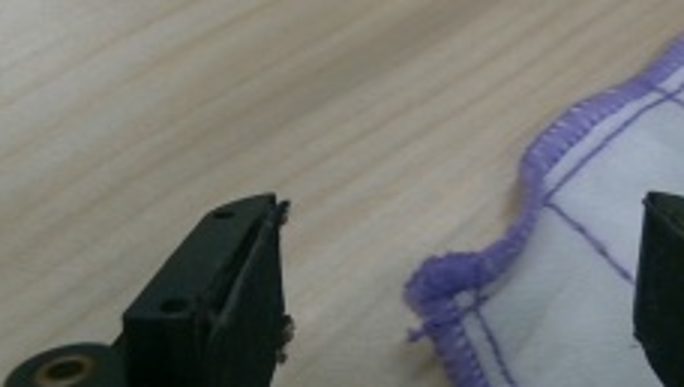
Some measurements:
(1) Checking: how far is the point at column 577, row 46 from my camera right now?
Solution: 16.2 cm
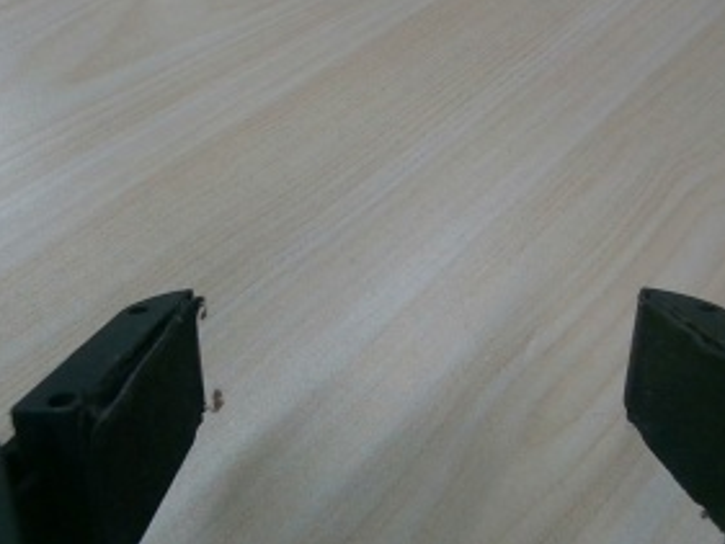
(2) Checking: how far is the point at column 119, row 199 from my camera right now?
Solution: 15.4 cm
